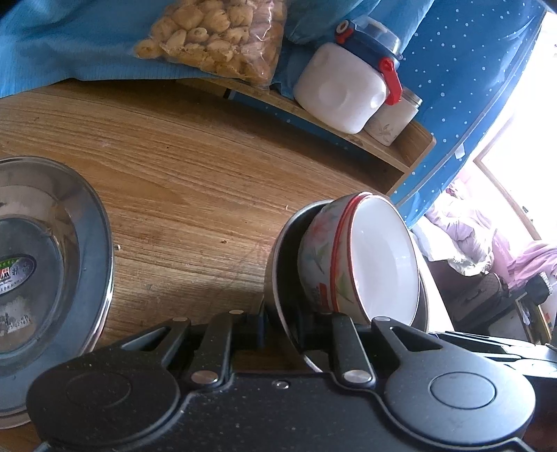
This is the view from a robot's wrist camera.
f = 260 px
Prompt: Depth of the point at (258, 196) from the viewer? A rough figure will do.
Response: 25 centimeters

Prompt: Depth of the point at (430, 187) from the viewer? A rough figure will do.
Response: 51 centimeters

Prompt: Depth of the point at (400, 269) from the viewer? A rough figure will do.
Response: 16 centimeters

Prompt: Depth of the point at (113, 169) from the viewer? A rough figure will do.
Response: 18 centimeters

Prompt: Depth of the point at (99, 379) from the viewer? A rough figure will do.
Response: 5 centimeters

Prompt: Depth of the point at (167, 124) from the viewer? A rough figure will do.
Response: 26 centimeters

